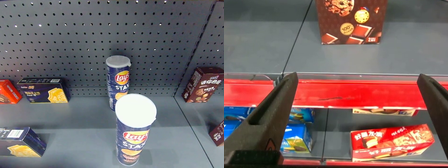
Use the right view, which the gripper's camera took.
Give me the depth of the red snack box @ (391, 140). Reply in plain English.
Answer:
I'd estimate 46.8 cm.
Can u tell how long the red snack box @ (391, 140) is
Reply in plain English.
Answer:
I make the red snack box @ (391, 140) about 25.0 cm.
Determine the distance from the red snack box @ (391, 140) to the red shelf-edge strip @ (353, 94). Reply in plain English.
Answer:
Somewhere around 32.0 cm.
